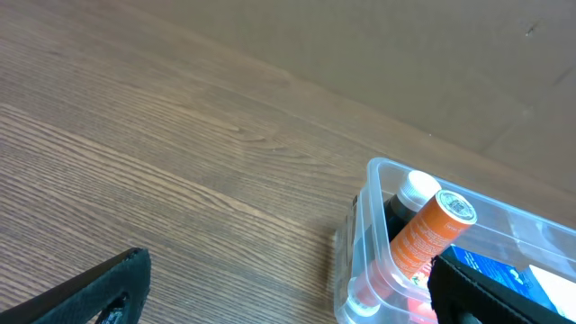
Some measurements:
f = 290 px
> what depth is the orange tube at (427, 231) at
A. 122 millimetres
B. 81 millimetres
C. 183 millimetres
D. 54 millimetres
C
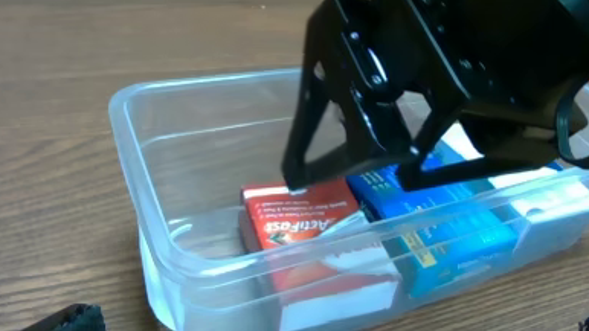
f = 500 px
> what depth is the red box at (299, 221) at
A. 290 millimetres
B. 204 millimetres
A
